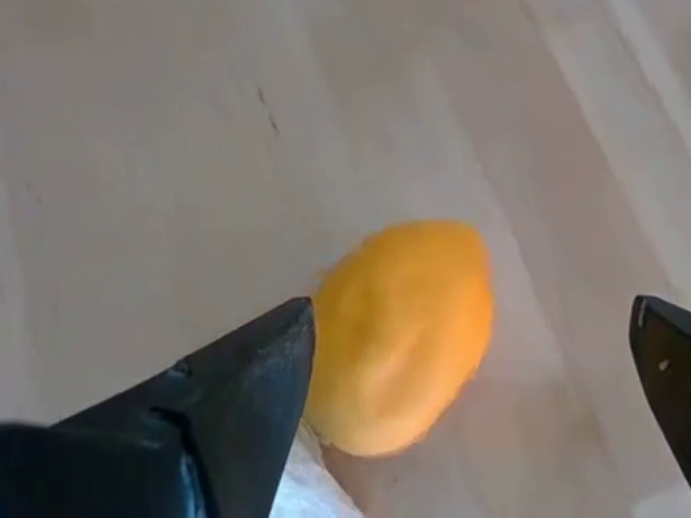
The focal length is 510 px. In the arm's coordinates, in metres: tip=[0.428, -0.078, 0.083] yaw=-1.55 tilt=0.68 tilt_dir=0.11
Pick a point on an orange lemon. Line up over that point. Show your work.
Orange lemon: pixel (399, 335)
Going straight down, the gripper lands at: (471, 340)
Gap right in the picture ≈ -0.020 m
Gap up in the picture ≈ 0.001 m
Picture right, in the arm's axes = (cos(yaw), sin(yaw)) = (cos(-1.55), sin(-1.55)) = (0.021, -1.000)
Picture up, in the arm's axes = (-sin(yaw), cos(yaw)) = (1.000, 0.021)
Move = gap right × picture right + gap up × picture up = -0.020 × (0.021, -1.000) + 0.001 × (1.000, 0.021) = (0.001, 0.020) m
Goal = tip + move = (0.428, -0.078) + (0.001, 0.020) = (0.429, -0.058) m
Length of the move = √(0.001² + 0.020²) = 0.02002 m
Lined up to begin with (within 0.02 m)? 0.02002 ≥ 0.02, so no
